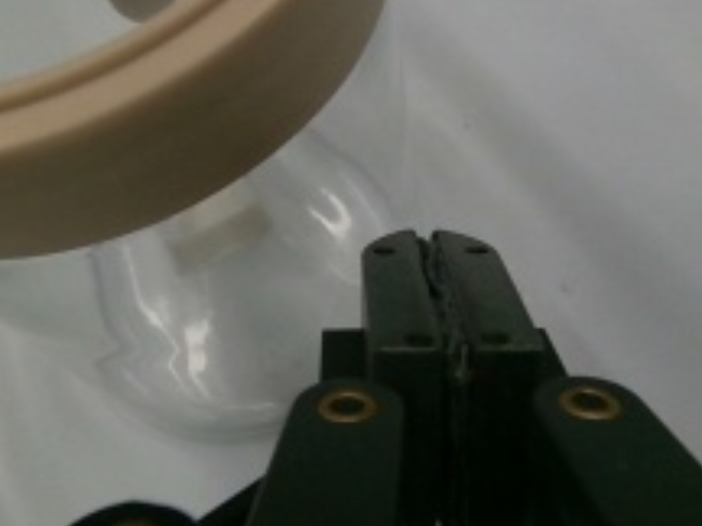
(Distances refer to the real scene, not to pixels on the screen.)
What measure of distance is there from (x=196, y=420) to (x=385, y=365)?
8.0cm

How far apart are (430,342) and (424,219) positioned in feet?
0.278

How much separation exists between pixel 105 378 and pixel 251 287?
37 millimetres

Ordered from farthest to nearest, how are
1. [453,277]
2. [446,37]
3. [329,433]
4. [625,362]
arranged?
[446,37]
[625,362]
[453,277]
[329,433]

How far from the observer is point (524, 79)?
0.579 ft

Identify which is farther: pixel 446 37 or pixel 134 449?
pixel 446 37

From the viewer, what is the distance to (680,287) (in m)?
0.145

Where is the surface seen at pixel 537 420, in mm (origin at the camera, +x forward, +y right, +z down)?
(69, 18, 15)

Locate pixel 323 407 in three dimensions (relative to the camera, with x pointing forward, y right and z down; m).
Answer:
(0.072, -0.003, 0.015)

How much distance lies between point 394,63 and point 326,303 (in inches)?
2.71

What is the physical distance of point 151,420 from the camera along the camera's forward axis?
0.489 ft

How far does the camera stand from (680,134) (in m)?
0.162

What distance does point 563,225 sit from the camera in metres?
0.156

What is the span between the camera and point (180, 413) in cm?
14.8

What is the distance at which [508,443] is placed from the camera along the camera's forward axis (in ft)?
0.251

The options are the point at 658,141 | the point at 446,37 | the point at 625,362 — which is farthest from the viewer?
the point at 446,37

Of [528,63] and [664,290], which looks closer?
[664,290]

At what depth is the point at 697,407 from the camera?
133mm

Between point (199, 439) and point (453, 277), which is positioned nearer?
point (453, 277)

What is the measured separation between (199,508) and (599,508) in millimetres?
97

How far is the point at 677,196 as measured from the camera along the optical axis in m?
0.155

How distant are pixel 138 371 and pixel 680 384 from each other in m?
0.111

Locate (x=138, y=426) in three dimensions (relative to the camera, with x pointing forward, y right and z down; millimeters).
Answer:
(149, -44, 34)
